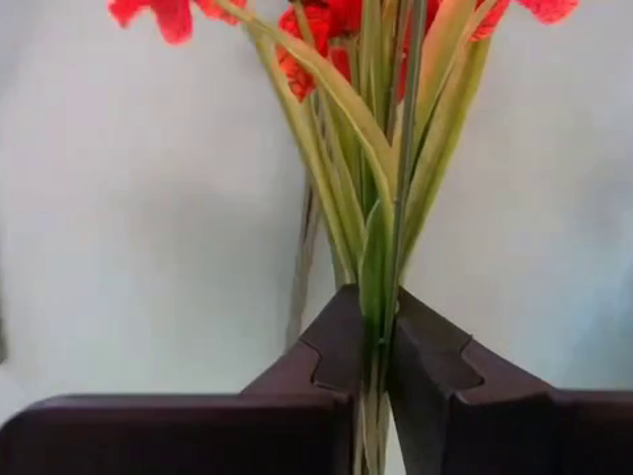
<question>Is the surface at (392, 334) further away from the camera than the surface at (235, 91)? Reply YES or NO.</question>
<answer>NO</answer>
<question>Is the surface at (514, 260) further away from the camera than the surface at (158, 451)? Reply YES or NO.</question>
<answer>YES</answer>
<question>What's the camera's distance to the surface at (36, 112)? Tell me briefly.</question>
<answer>Somewhere near 173 millimeters.</answer>
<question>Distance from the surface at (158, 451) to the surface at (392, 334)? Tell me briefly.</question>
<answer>My estimate is 61 millimeters.</answer>
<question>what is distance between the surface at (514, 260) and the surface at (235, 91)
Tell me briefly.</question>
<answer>I get 132 millimeters.</answer>
